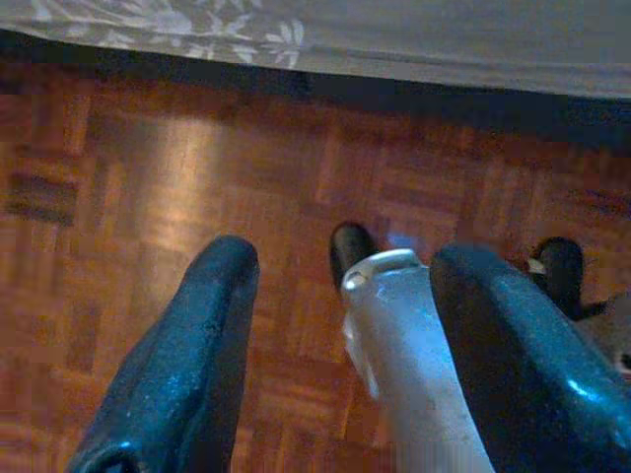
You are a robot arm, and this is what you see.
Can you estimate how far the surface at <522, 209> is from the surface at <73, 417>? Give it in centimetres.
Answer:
83.6 centimetres.
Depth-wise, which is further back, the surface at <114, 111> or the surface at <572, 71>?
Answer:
The surface at <114, 111>.
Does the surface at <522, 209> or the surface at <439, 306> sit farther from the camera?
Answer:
The surface at <522, 209>.
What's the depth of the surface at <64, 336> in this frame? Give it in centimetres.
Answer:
68.9 centimetres.
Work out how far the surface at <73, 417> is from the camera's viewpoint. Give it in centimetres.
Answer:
69.8 centimetres.
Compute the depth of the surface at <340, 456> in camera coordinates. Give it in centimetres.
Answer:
67.1 centimetres.
